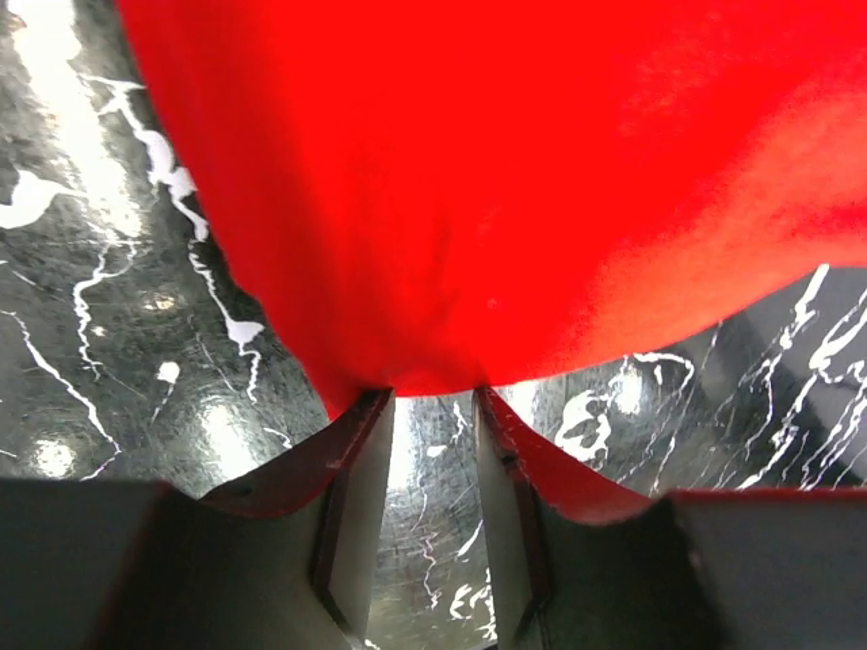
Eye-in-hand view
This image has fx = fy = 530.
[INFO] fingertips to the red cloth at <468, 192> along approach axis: 2cm
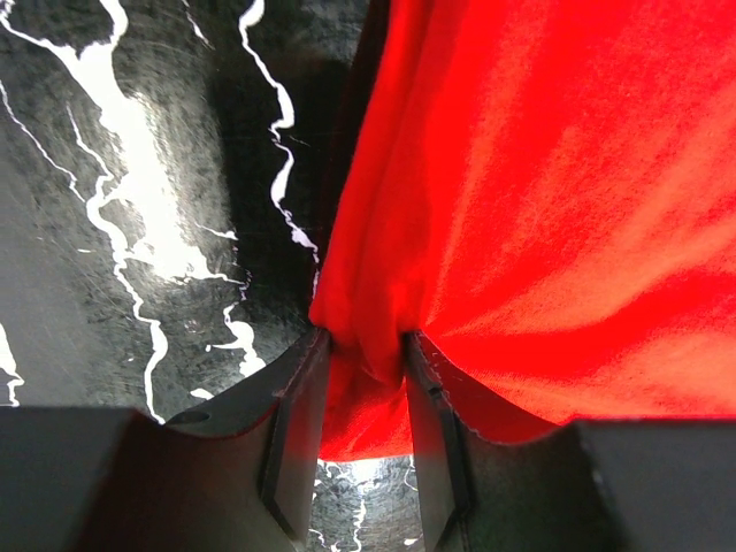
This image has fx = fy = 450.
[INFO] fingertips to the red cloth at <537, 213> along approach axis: 2cm
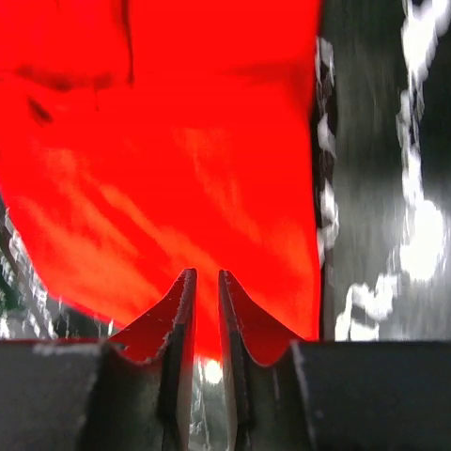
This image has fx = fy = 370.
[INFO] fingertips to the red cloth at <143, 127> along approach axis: 10cm
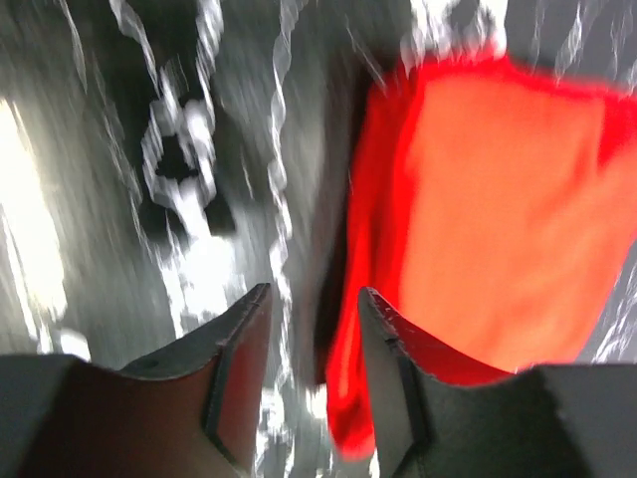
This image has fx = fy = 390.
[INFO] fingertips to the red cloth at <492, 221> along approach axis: 5cm
